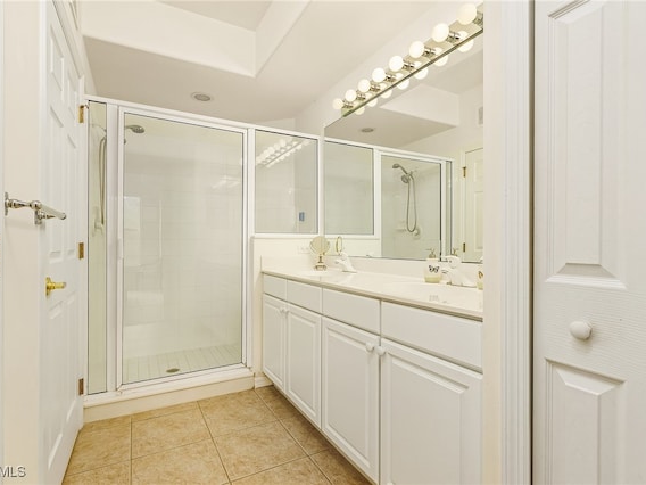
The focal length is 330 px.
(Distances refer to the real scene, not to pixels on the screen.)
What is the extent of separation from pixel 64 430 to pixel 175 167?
1.66m

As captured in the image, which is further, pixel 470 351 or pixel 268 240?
pixel 268 240

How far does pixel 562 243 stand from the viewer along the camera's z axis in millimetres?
753

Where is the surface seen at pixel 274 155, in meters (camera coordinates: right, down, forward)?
(-0.40, -0.72, 2.70)

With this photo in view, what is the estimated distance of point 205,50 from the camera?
7.75ft

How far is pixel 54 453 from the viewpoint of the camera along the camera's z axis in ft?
4.10

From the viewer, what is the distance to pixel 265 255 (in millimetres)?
2494

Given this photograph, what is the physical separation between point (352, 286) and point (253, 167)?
1500mm

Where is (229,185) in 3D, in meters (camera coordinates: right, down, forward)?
(-0.72, -0.44, 2.51)

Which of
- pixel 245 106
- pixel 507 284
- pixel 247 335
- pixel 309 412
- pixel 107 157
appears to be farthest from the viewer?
pixel 245 106

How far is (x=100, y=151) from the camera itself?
2.04 meters

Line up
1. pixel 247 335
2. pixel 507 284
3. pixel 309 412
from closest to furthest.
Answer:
1. pixel 507 284
2. pixel 309 412
3. pixel 247 335

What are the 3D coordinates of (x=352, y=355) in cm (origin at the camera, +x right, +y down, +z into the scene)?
(12, 48, 142)

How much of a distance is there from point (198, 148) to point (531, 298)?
90.9 inches

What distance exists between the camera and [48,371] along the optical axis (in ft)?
3.84

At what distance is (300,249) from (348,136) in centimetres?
95

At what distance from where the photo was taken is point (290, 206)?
2763 millimetres

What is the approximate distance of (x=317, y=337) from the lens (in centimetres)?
168

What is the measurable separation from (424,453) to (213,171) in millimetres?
2179

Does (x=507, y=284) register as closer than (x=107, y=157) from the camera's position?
Yes

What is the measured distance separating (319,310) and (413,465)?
2.50 ft

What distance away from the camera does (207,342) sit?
2467mm

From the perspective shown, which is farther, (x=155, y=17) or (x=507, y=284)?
(x=155, y=17)
